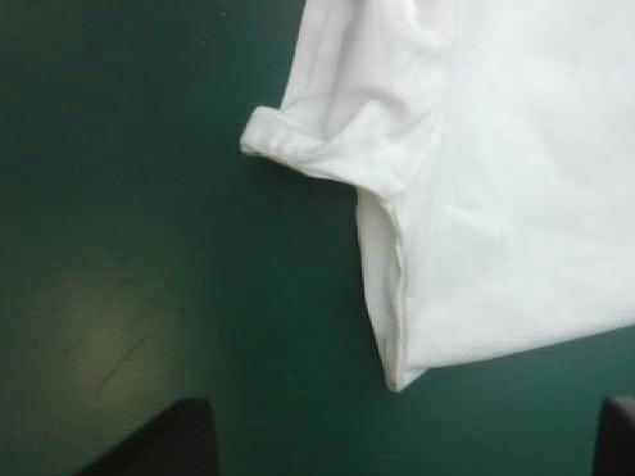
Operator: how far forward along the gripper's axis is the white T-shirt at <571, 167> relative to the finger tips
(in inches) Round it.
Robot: Roughly 6 inches
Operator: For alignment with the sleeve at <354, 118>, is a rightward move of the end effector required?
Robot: No
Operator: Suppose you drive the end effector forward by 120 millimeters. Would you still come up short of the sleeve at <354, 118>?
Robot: Yes
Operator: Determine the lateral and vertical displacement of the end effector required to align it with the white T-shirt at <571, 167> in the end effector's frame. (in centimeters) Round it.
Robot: Right: 7 centimeters; up: 2 centimeters
